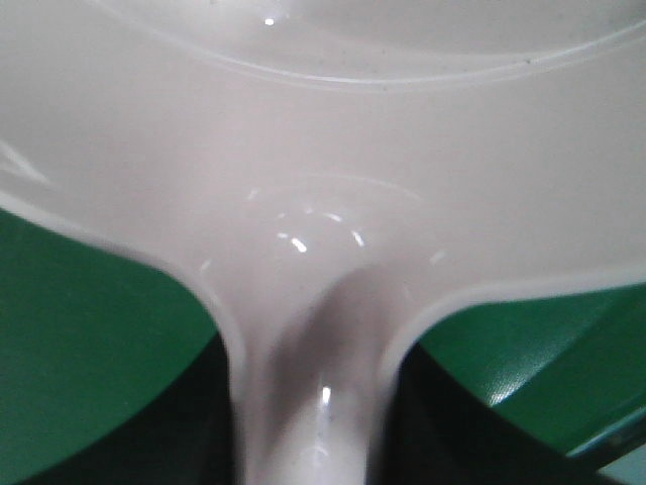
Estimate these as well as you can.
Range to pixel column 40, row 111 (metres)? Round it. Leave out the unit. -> 0.11
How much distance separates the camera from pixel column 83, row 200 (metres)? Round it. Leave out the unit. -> 0.12
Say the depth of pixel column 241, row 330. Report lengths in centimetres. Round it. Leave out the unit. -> 11
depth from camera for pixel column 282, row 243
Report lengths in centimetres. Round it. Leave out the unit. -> 12
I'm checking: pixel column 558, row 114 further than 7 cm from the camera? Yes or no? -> Yes.
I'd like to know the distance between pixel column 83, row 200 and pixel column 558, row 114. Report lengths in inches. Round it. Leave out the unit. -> 4
